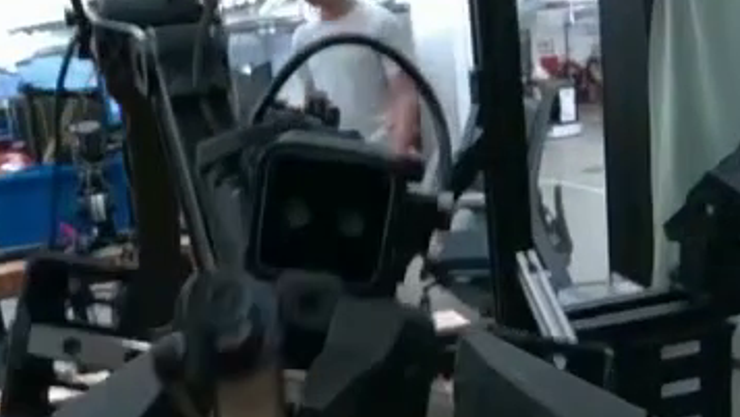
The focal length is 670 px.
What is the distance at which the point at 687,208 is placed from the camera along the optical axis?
79.5 cm

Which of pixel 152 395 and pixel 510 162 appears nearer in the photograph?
pixel 152 395

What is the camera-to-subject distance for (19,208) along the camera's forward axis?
5.570 ft

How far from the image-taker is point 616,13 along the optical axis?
2825 millimetres

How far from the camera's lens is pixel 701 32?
237.0 centimetres

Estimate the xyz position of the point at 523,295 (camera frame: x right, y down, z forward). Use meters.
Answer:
(0.150, 0.088, 0.696)

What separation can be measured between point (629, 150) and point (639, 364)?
230.6 cm

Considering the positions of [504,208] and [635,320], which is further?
[635,320]

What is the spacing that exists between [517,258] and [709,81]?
1974mm

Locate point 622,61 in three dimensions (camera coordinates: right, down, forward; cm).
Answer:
(98.0, -57.5, 284.4)

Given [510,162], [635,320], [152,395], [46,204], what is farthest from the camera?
[46,204]

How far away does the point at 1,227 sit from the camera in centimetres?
169.5

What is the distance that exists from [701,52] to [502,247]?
2.00 metres

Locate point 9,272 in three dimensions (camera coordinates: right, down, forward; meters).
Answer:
(-0.850, 0.149, 1.476)

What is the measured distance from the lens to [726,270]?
77.0 centimetres

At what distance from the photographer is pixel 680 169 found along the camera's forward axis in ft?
8.27

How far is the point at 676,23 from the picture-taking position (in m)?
2.45

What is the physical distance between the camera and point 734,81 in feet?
7.49

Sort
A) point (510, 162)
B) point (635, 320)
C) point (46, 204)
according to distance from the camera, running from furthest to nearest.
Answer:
point (46, 204) > point (635, 320) > point (510, 162)

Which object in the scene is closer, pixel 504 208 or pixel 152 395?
pixel 152 395

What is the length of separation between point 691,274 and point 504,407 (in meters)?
0.78

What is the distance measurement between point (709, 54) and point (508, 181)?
1974 millimetres

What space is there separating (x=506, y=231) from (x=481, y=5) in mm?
217
